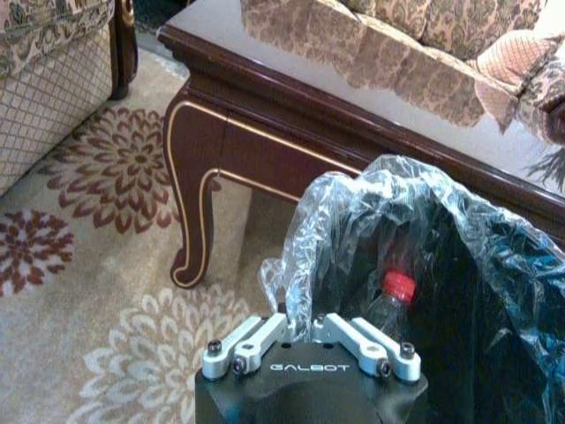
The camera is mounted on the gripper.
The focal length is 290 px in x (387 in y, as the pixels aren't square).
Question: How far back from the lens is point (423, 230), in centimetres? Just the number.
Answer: 25.8

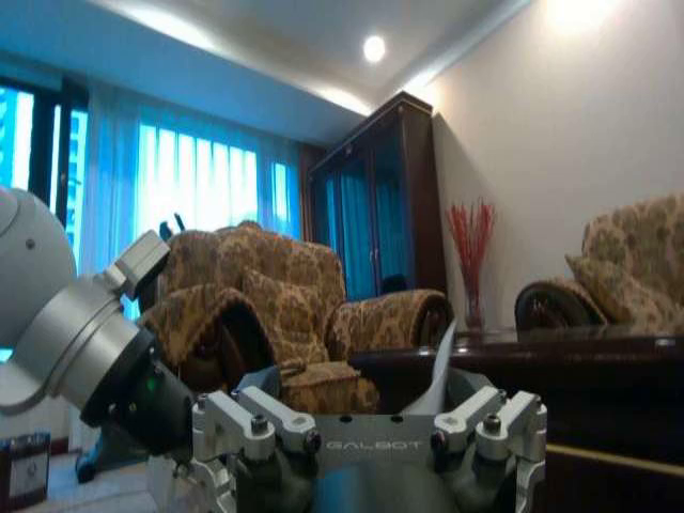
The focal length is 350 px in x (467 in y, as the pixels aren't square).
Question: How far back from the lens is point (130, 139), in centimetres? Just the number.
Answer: 322.5

